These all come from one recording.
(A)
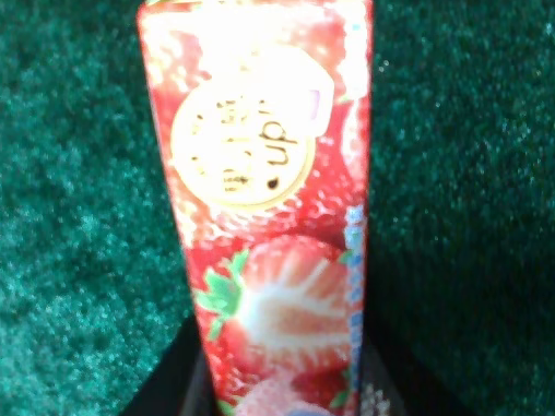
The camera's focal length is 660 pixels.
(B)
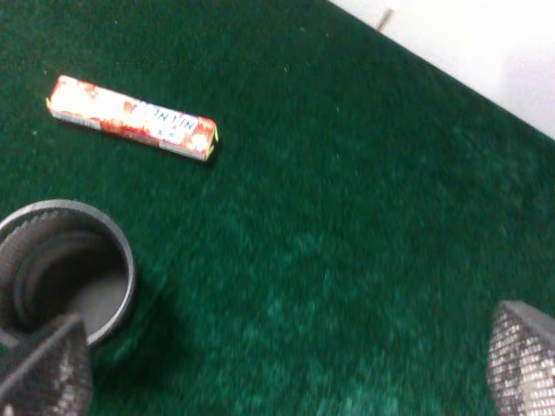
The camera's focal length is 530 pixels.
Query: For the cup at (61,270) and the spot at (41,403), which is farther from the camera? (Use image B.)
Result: Comparing the cup at (61,270) with the spot at (41,403), the object at greater depth is the cup at (61,270).
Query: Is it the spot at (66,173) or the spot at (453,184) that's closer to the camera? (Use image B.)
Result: Between the spot at (66,173) and the spot at (453,184), the lens is nearest to the spot at (66,173).
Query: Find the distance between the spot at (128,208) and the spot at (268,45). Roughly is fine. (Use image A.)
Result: The vector from the spot at (128,208) to the spot at (268,45) has a length of 2 inches.
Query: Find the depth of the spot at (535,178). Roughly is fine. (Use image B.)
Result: By my estimate, the spot at (535,178) is 20 inches from the camera.
